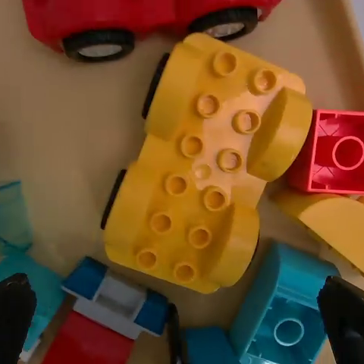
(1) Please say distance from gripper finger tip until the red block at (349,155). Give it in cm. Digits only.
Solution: 9
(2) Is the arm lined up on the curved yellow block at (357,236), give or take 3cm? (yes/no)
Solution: No.
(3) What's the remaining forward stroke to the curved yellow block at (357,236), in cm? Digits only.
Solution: 2
